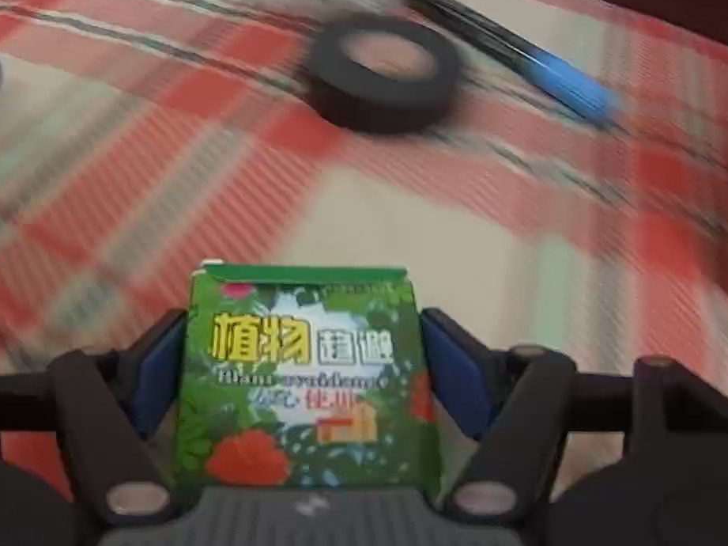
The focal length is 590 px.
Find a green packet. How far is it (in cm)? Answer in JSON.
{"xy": [303, 365], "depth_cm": 11.4}
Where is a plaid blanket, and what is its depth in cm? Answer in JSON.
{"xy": [26, 221], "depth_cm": 18.3}
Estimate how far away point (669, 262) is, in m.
0.19
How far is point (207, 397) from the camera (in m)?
0.11
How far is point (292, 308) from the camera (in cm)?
12.3
